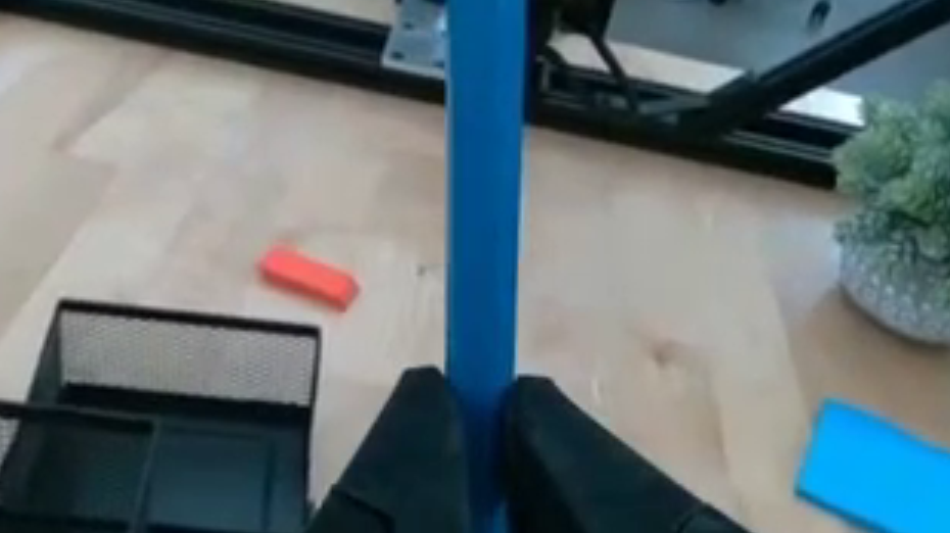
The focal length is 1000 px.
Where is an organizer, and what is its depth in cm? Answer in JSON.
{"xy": [139, 516], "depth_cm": 26.2}
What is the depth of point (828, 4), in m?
3.26
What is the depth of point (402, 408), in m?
0.09
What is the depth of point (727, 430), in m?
0.46
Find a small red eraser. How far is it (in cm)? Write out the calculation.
Pixel: (289, 271)
Edges: (265, 260), (353, 296)
Size in the image = sqrt((353 - 265)^2 + (296 - 260)^2) = 95 px
Actual size: about 4.8 cm
Distance from the camera = focal length * actual size / size in the image = 1000 * 4.8 / 95 = 50.5 cm
